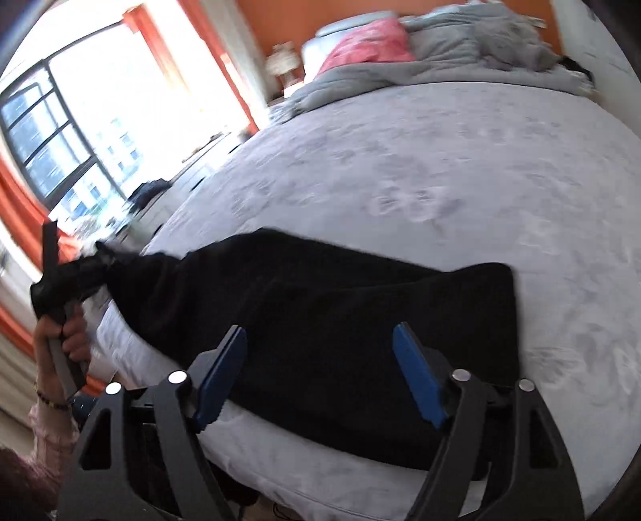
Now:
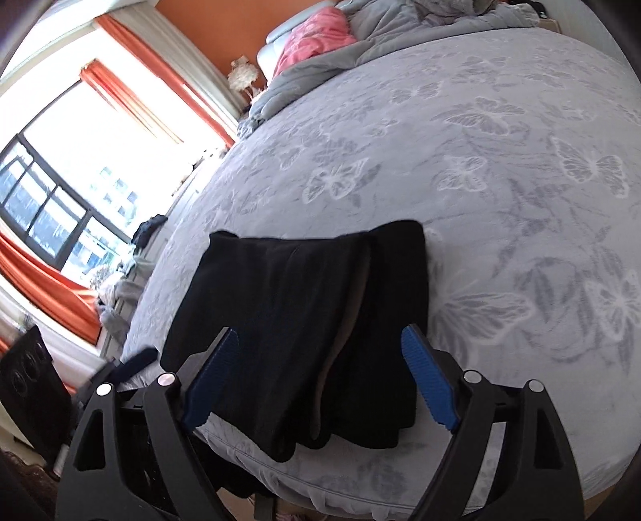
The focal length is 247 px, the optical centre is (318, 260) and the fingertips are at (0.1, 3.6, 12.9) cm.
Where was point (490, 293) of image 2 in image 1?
[557, 347]
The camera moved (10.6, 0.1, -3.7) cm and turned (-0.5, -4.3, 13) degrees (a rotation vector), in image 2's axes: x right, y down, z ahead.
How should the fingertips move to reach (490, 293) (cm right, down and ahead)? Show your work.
Same point in image 1: (557, 347)
Lens distortion: too large to triangulate
Depth ≈ 15.0 cm
Right of the camera ≈ 12.8 cm
Down from the camera ≈ 2.4 cm
From the fingertips = (right, down, depth) - fingertips = (12.8, 2.4, 15.0) - (0.1, 3.6, 12.9) = (12.7, -1.2, 2.1) cm
If I closed now, would that point be between the fingertips? no
